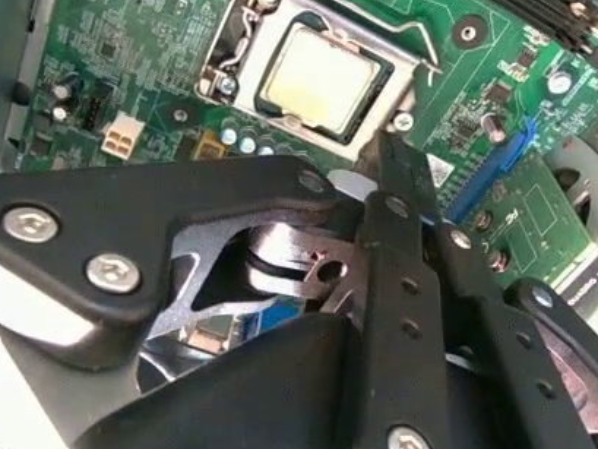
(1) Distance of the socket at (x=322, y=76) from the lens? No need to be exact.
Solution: Roughly 20cm.
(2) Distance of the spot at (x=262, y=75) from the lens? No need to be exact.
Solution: Roughly 20cm.
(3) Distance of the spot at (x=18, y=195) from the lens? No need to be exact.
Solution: Roughly 8cm.
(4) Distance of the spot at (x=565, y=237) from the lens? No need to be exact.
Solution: Roughly 16cm.
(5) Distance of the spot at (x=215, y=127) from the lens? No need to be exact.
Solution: Roughly 22cm.
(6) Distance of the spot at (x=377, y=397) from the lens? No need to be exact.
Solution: Roughly 7cm.
